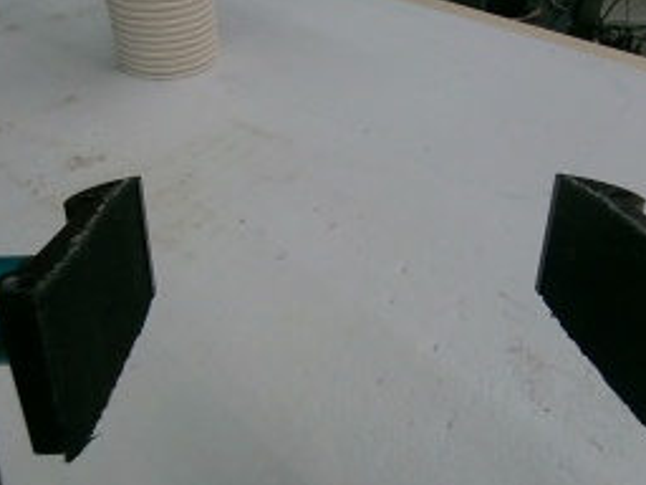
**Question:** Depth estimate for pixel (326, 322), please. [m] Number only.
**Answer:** 0.226

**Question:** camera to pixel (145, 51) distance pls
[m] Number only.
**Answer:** 0.362

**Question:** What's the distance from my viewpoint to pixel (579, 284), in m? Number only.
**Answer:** 0.101

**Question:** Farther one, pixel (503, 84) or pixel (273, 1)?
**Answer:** pixel (273, 1)

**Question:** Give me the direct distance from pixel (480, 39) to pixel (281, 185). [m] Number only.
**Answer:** 0.241

